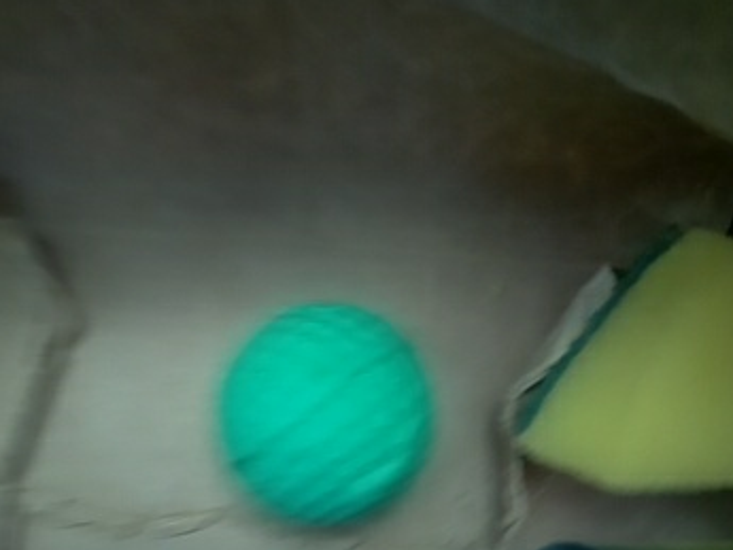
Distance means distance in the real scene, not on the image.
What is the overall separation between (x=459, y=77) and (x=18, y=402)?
11.7 centimetres

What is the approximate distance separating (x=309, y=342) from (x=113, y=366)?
0.055 meters

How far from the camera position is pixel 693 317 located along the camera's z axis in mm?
125

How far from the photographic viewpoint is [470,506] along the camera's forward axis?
0.160 meters

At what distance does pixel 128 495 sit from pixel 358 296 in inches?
2.79

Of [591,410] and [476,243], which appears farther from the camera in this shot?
[476,243]

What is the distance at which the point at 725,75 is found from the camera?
0.112 metres

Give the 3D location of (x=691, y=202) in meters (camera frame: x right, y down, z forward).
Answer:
(0.075, -0.017, 0.179)

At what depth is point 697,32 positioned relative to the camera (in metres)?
0.106

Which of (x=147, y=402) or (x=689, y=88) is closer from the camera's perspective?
(x=689, y=88)

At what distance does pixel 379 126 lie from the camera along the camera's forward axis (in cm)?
16.4

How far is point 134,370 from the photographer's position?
15.5 centimetres

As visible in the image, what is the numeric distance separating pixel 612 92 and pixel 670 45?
0.047m

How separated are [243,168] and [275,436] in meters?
0.071

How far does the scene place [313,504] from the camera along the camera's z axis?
0.403 ft

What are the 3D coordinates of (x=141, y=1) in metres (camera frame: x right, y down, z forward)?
(-0.041, -0.051, 0.130)

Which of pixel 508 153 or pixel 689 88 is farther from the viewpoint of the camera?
pixel 508 153

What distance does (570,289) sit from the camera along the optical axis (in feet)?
0.581

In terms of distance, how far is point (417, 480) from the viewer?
16.0 centimetres

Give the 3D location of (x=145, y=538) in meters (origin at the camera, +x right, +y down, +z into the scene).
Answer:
(-0.047, 0.057, 0.143)

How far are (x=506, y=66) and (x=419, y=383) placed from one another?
67 mm
